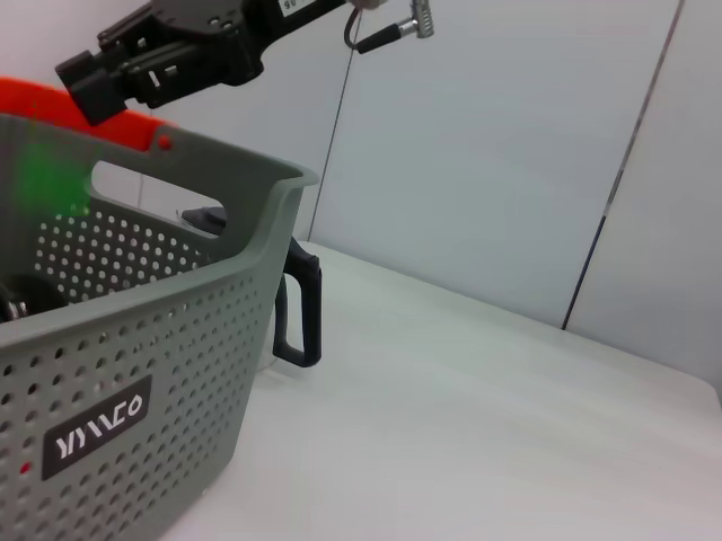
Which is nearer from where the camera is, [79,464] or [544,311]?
[79,464]

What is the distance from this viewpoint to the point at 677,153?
0.812 metres

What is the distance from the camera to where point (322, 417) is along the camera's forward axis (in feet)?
1.713

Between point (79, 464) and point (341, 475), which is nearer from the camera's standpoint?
point (79, 464)

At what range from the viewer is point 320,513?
16.25 inches

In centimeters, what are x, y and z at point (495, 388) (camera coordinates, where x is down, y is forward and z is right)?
(10.8, 65.4, 13.5)

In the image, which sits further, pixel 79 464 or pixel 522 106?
pixel 522 106

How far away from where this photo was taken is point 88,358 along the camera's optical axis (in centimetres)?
24.8

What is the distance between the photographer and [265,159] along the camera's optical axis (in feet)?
1.380

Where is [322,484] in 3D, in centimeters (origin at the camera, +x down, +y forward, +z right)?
(13.4, 44.1, -2.0)

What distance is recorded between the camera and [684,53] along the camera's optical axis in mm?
791

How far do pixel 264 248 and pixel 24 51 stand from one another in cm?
33.9

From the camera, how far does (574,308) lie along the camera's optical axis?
0.889m

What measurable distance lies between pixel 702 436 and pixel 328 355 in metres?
0.370

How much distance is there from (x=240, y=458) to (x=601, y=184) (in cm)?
59.7

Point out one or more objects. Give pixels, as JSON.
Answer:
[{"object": "black handle", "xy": [296, 317]}]

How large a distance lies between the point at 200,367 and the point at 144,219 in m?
0.169

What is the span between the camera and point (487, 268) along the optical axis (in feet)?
3.015
